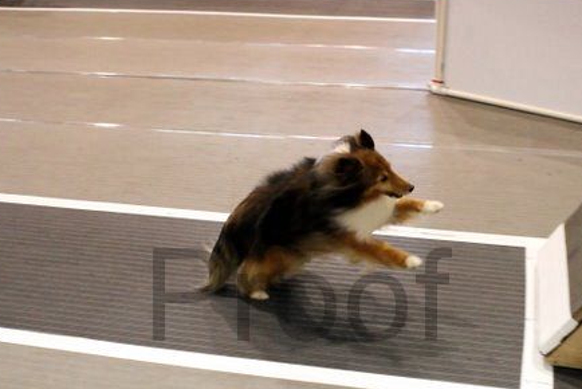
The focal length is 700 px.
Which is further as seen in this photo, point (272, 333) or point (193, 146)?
point (193, 146)

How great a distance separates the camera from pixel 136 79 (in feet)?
15.5

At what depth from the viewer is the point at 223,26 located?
18.8ft

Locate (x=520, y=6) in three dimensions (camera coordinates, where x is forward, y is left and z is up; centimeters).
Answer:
(370, -121, 99)

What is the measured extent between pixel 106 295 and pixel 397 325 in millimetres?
1041

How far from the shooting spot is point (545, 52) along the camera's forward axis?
367 cm

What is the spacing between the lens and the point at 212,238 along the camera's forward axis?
2.83 m

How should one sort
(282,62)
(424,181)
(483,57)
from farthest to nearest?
(282,62), (483,57), (424,181)

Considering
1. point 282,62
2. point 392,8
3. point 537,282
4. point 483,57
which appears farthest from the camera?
point 392,8

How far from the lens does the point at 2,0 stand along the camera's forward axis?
680 cm

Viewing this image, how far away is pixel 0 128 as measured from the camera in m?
4.07

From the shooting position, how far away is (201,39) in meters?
5.42

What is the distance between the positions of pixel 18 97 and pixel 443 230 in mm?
3013

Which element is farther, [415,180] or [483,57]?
[483,57]

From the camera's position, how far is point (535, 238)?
8.94 feet

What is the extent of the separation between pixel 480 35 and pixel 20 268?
2.68 meters

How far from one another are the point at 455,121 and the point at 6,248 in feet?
7.77

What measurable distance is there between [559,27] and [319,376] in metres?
2.43

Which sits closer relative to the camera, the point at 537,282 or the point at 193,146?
the point at 537,282

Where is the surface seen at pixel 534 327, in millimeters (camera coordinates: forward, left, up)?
(2234, -782, -429)

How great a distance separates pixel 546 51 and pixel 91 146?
96.7 inches

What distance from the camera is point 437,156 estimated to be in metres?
3.46

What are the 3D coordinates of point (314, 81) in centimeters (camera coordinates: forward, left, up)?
(453, -15, 73)
